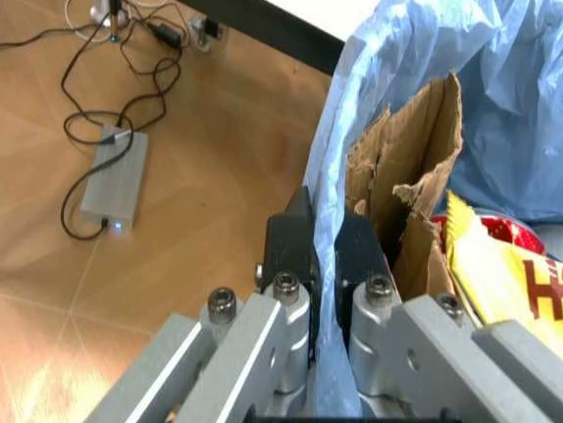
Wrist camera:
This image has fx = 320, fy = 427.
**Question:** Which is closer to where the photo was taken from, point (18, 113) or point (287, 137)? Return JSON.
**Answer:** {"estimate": "point (18, 113)"}

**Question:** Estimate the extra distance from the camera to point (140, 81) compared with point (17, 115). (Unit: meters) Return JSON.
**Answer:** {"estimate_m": 0.210}

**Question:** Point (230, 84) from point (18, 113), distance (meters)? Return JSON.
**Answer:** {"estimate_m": 0.722}

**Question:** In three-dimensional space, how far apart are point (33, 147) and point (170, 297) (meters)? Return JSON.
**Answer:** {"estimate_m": 0.543}

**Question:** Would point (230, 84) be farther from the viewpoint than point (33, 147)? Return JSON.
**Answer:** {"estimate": true}

